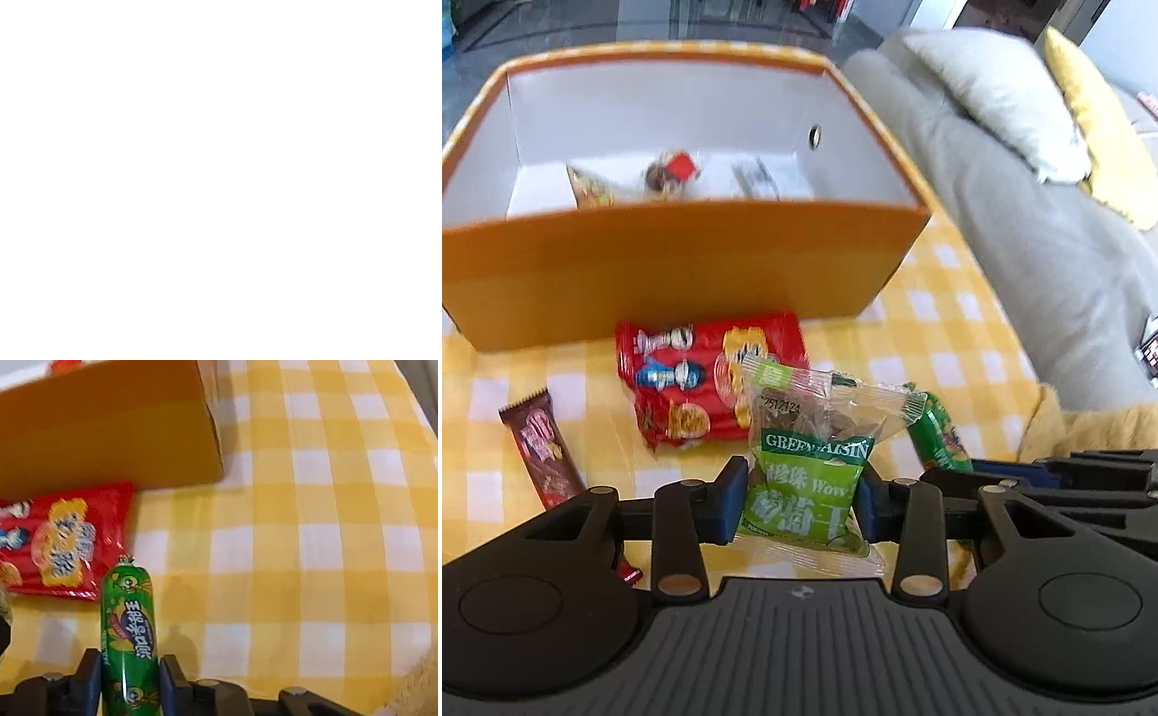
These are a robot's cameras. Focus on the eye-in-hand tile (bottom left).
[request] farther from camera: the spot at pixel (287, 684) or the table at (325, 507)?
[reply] the table at (325, 507)
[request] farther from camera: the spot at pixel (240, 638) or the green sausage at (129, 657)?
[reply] the spot at pixel (240, 638)
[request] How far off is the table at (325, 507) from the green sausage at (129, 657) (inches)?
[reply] about 6.8in
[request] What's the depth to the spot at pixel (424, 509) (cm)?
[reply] about 24.8cm
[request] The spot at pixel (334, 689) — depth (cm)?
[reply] about 20.2cm
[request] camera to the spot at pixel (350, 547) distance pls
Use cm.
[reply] about 24.1cm
